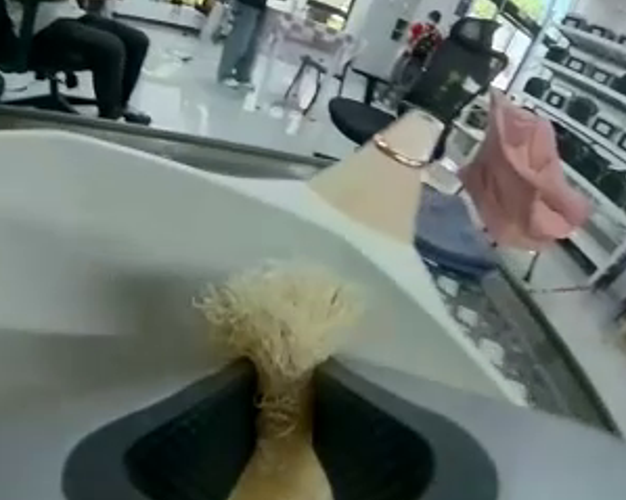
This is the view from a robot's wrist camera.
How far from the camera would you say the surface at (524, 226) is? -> 1.42 meters
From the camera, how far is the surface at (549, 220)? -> 1.48 meters
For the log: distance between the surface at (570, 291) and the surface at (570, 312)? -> 0.33 meters
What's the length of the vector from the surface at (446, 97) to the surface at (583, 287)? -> 2.00 meters
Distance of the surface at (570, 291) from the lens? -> 2.01 meters
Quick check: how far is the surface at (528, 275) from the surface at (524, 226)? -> 0.57 meters
